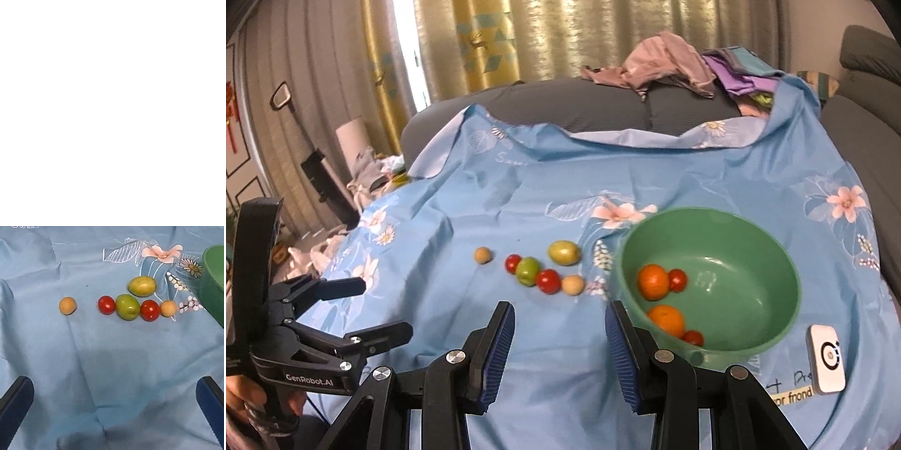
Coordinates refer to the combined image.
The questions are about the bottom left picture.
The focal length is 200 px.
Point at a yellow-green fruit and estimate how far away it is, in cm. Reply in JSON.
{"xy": [142, 286], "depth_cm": 31.3}
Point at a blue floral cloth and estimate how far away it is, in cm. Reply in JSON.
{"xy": [52, 256], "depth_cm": 35.3}
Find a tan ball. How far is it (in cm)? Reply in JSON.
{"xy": [68, 305], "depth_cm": 28.7}
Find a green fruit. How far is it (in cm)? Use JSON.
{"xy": [127, 307], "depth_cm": 28.2}
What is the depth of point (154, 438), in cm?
16.6
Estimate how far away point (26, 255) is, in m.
0.340
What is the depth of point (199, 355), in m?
0.241
